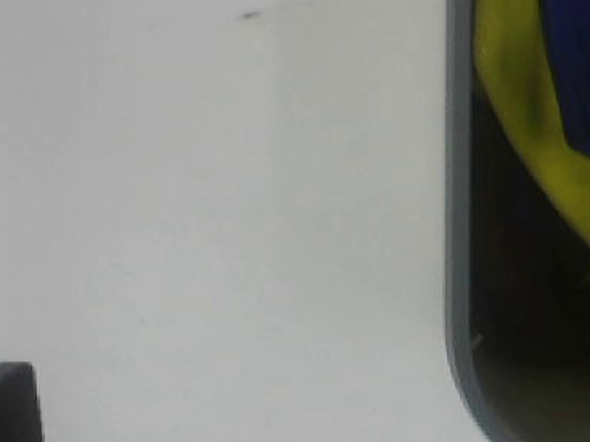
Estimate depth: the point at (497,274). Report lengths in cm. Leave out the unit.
39.7
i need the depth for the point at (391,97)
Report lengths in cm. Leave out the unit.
43.7
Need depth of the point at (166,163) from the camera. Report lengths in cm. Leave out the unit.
44.6
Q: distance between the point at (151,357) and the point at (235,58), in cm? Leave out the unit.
16.9
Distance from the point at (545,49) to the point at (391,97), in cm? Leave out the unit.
10.7
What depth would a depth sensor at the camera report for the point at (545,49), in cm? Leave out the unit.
34.7
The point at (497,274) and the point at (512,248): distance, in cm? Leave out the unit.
1.5
